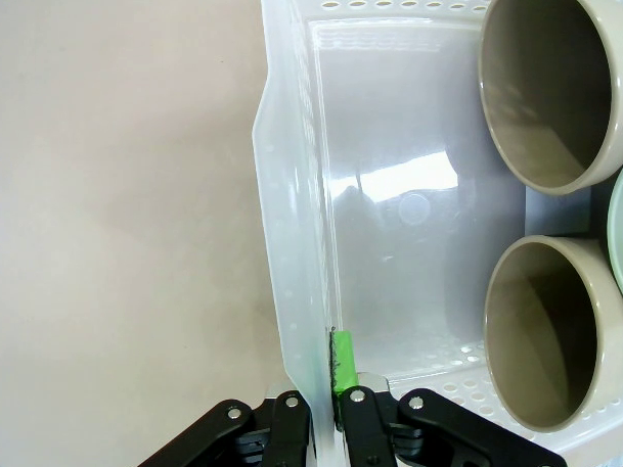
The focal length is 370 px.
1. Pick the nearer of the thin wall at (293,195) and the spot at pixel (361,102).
the thin wall at (293,195)
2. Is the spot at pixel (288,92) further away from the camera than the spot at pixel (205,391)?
no
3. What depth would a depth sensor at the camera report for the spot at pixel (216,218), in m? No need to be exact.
approximately 0.18 meters
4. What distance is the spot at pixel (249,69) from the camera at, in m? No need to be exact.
approximately 0.16 meters
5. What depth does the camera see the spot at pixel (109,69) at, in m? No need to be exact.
approximately 0.16 meters
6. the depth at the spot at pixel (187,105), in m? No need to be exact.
approximately 0.17 meters
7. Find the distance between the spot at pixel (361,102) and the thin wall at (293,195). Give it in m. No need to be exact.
approximately 0.09 meters
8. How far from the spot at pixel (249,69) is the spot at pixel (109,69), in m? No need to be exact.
approximately 0.08 meters
